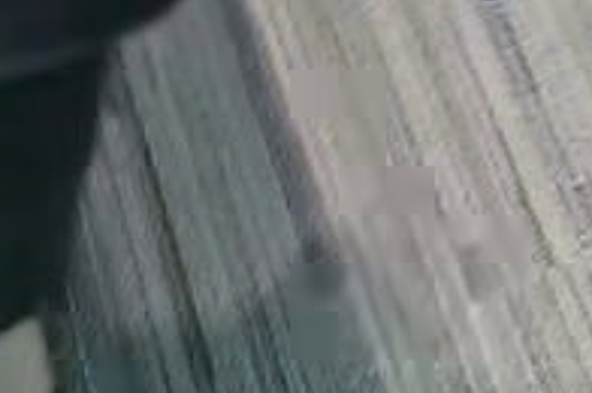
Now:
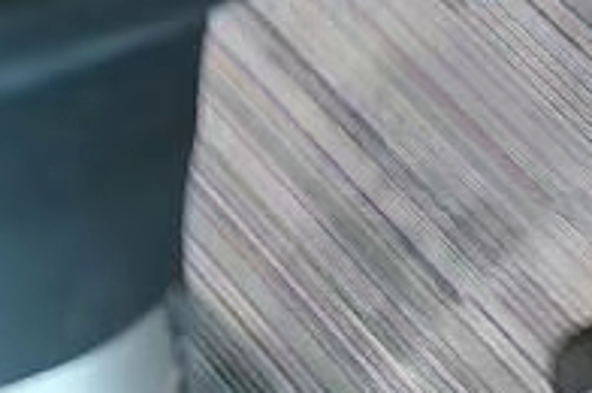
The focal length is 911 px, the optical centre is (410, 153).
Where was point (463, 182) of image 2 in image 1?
out of view
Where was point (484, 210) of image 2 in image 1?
out of view
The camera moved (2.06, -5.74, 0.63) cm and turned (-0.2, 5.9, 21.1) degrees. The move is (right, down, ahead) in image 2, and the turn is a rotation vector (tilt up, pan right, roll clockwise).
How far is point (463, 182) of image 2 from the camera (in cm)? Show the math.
In image 1: out of view, so can't triangulate
Estimated depth ≈ 63.8 cm
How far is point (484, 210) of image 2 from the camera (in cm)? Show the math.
In image 1: out of view, so can't triangulate
Estimated depth ≈ 63.2 cm
